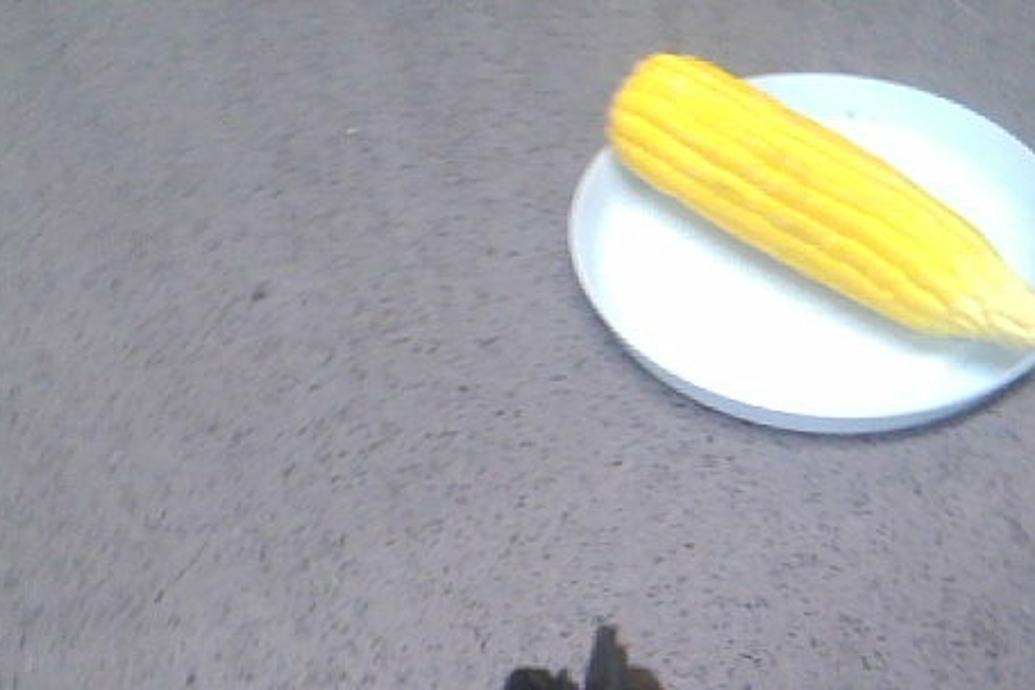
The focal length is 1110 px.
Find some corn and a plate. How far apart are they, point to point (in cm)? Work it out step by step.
Corn: pixel (784, 182), depth: about 38.1 cm
Plate: pixel (718, 318), depth: about 39.9 cm
Difference across the image: about 4.8 cm
Depth difference = 39.9 - 38.1 = 1.8 cm
Straight-line distance = sqrt(difference across the image^2 + depth difference^2) = sqrt(4.8^2 + 1.8^2) = 5.1 cm
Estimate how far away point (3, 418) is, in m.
0.39
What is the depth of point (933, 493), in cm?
35.8
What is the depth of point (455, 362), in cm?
39.9
